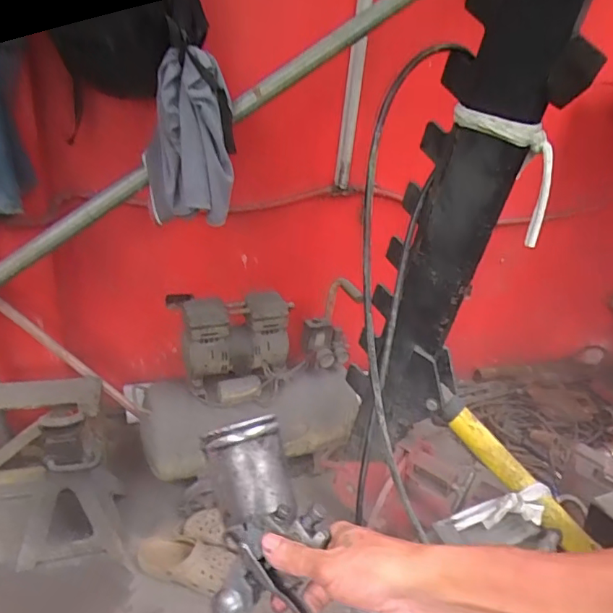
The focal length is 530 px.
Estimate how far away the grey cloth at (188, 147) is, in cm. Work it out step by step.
Opposite edges: (189, 45), (189, 215)
Physical span ≈ 35.0 cm
Span in the image = 215 − 45 = 170 px
Depth = focal length × physical span ÷ span in the image = 530 × 35.0 ÷ 170 = 109.1 cm
